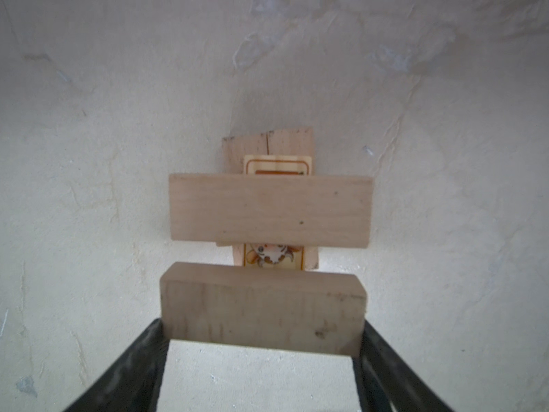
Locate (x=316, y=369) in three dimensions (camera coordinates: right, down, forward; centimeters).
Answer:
(2.8, 10.5, 16.2)

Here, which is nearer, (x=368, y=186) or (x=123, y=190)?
(x=368, y=186)

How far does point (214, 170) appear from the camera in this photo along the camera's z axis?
14.1 centimetres

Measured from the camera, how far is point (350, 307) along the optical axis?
84 mm

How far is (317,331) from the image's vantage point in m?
0.086

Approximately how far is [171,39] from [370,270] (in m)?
0.177

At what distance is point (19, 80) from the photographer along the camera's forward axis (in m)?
0.132

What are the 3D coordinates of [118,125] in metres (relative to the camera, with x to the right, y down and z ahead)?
(-0.097, -0.047, 0.136)

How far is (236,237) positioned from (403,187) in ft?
0.356

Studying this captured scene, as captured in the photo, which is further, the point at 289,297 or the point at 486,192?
the point at 486,192

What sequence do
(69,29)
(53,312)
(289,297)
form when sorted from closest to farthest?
1. (289,297)
2. (69,29)
3. (53,312)

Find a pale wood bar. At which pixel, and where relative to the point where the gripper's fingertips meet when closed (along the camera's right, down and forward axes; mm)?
(262, 303), offset (3, -16, -11)

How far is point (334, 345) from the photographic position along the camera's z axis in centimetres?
8.7

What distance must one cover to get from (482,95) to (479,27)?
3.3 centimetres

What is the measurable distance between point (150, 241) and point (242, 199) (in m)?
0.097

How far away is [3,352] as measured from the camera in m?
0.161

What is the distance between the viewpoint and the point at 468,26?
0.130 meters

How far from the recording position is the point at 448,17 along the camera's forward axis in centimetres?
13.0
